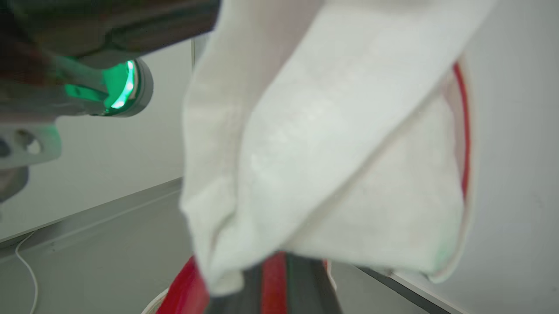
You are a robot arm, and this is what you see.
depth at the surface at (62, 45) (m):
0.075
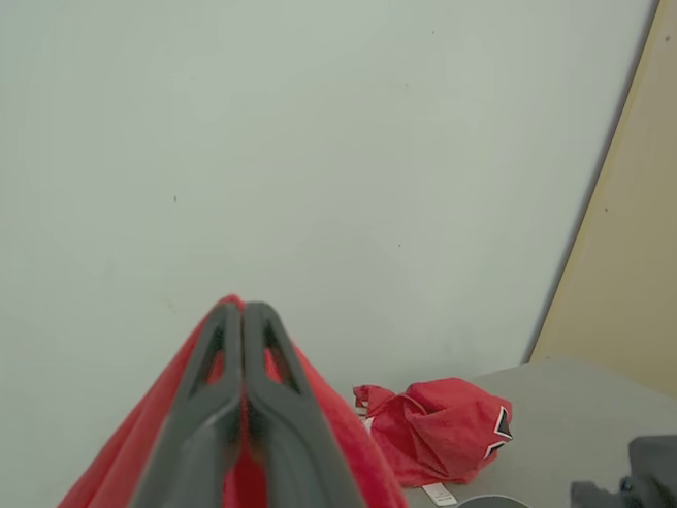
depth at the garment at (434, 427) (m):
0.593
